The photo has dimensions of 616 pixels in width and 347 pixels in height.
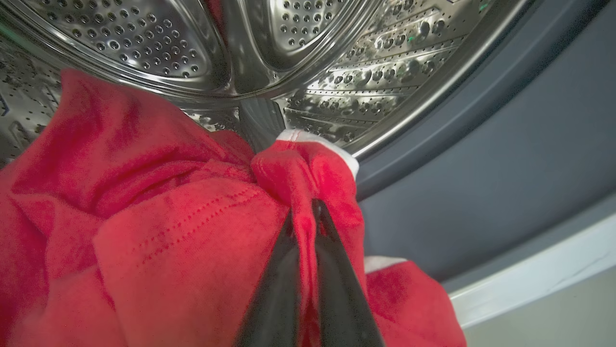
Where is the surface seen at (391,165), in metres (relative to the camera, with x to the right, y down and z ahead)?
(0.048, -0.013, 0.133)

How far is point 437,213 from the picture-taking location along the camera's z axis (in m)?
0.11

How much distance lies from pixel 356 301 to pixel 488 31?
13.8cm

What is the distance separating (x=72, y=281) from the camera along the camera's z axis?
0.09 metres

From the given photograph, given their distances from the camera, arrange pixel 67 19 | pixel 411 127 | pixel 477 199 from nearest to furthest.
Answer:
pixel 477 199, pixel 411 127, pixel 67 19

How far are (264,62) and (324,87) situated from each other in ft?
0.32

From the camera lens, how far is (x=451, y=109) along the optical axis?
4.59 inches

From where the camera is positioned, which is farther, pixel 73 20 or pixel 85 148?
pixel 73 20

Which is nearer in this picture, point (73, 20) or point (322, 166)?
point (322, 166)

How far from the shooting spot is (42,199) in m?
0.09

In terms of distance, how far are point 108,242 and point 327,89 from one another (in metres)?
0.33

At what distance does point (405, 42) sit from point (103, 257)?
345 mm

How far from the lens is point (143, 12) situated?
0.29 meters

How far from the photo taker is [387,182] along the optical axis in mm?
131

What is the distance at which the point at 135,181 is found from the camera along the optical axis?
124 mm

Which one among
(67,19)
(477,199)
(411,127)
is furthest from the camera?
(67,19)

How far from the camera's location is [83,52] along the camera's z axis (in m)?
0.29

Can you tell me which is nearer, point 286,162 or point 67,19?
point 286,162

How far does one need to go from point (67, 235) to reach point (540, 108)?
20.0cm

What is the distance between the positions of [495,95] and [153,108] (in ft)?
0.66

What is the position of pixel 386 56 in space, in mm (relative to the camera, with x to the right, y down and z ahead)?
(104, -171, 299)

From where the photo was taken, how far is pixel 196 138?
16.5 cm

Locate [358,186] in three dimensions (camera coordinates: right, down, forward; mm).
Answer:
(31, -1, 141)
